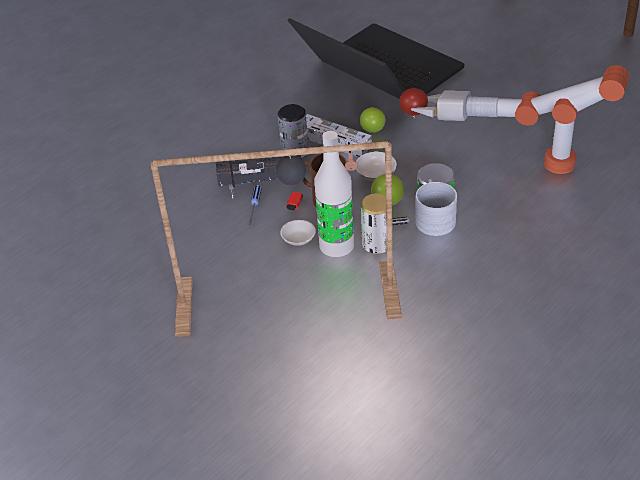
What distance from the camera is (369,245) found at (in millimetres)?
2236

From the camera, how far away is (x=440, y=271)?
2204mm

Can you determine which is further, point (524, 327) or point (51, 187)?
point (51, 187)

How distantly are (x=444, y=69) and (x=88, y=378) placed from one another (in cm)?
125.2

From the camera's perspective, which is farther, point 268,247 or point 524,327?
point 268,247

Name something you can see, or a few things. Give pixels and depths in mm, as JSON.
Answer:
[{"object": "can", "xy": [293, 127], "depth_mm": 2429}, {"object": "laptop", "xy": [387, 48], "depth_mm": 2804}]

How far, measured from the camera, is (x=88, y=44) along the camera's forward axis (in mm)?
2924

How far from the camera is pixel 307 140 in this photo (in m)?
2.488

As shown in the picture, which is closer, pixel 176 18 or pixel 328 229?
pixel 328 229

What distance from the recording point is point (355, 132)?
8.212 ft

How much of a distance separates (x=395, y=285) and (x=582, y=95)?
588mm

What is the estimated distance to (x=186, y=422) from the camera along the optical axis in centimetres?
195.5

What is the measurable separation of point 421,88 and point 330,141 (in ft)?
2.203

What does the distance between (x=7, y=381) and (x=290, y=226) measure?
0.680m

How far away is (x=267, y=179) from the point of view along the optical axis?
2448 millimetres

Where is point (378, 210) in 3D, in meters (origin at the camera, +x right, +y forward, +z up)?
(0.122, 2.171, 0.061)

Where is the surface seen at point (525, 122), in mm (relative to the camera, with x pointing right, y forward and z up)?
(468, 2380, 268)

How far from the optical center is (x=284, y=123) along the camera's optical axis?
2427 millimetres
